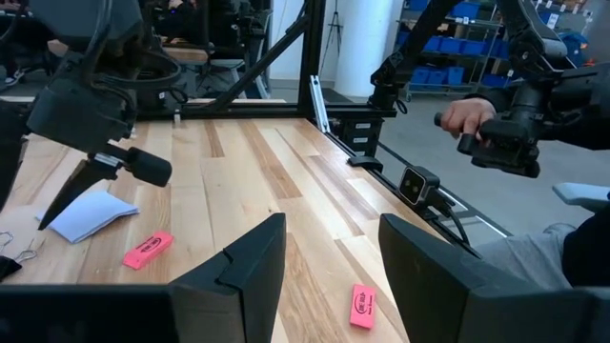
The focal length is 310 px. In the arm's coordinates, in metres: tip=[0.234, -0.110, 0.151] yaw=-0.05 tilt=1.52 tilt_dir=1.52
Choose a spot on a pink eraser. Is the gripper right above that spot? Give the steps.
Pink eraser: pixel (149, 249)
Spot straight below the gripper: below the picture
Gap right in the picture ≈ -0.154 m
Gap up in the picture ≈ 0.158 m
Picture right, in the arm's axes = (cos(yaw), sin(yaw)) = (cos(-0.05), sin(-0.05)) = (0.999, -0.050)
Picture up, in the arm's axes = (-sin(yaw), cos(yaw)) = (0.050, 0.999)
Move = gap right * picture right + gap up * picture up = -0.154 * (0.999, -0.050) + 0.158 * (0.050, 0.999) = (-0.146, 0.166) m
Target = tip + move = (0.234, -0.110) + (-0.146, 0.166) = (0.088, 0.056) m
Length of the move = sqrt((-0.146)^2 + 0.166^2) = 0.221 m
Lined up (within 0.02 m)? 0.221 >= 0.02, so no
